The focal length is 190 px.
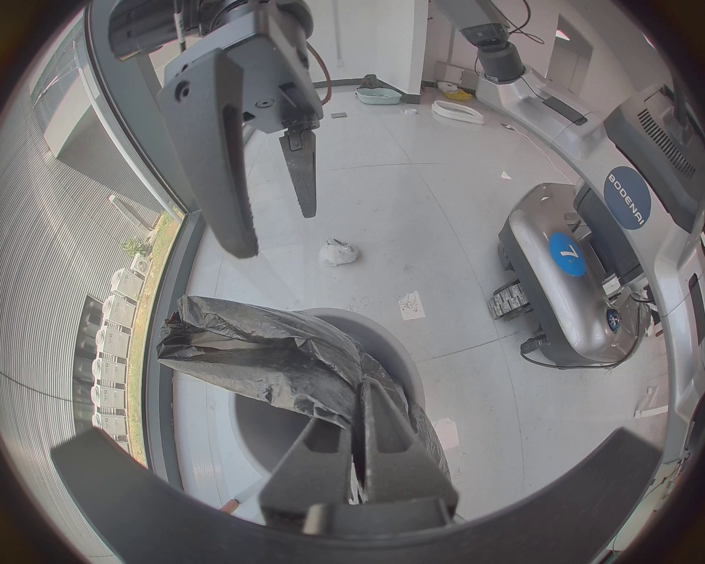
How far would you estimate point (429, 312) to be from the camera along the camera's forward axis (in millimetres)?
462

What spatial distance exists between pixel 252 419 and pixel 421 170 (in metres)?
0.965

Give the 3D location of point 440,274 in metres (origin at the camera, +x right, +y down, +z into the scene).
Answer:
(0.251, -0.025, 0.511)

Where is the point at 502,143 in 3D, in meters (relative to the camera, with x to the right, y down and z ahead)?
(1.098, -1.017, 0.966)

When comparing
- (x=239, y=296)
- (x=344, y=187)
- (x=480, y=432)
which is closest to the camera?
(x=480, y=432)

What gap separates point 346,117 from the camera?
43.85 inches

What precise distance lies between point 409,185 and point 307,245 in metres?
0.474

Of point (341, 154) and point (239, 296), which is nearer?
point (239, 296)

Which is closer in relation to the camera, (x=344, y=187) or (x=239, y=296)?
(x=239, y=296)

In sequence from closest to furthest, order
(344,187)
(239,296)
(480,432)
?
1. (480,432)
2. (239,296)
3. (344,187)

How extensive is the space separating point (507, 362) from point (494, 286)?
0.220 metres

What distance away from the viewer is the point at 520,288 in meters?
0.340

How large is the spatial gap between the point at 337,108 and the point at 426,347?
1.843 m

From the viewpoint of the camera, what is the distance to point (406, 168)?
2.477 ft

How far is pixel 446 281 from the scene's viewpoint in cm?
50.1

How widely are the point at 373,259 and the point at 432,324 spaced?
0.237m

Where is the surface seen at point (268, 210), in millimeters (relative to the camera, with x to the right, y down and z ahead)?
(-313, -270, 656)

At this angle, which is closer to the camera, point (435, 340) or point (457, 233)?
point (435, 340)

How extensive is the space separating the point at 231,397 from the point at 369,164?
0.920 metres

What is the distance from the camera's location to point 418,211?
2.055 feet

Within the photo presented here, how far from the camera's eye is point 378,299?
0.483 meters

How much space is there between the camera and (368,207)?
2.103ft

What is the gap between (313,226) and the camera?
0.607 metres
